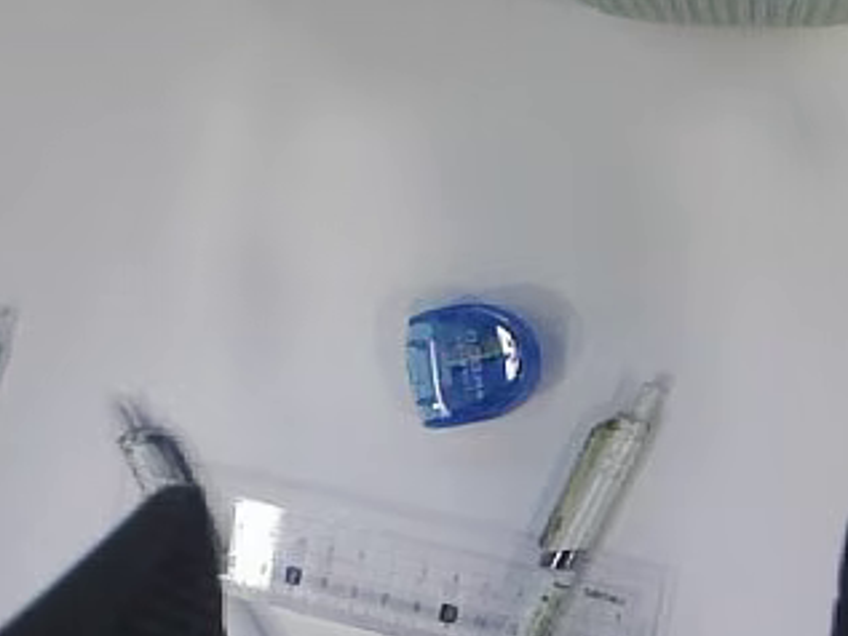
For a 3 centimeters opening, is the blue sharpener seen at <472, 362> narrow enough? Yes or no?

no

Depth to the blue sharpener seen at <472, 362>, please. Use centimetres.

39.9

